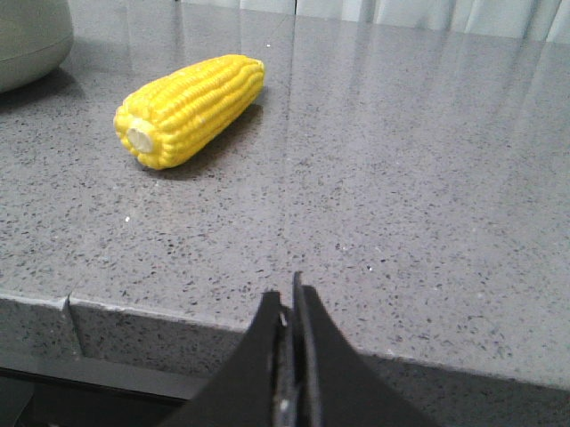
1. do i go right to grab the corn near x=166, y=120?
No.
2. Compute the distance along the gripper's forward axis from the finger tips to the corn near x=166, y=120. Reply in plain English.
Along the tool axis, the corn near x=166, y=120 sits beyond the tool tip by 153 millimeters.
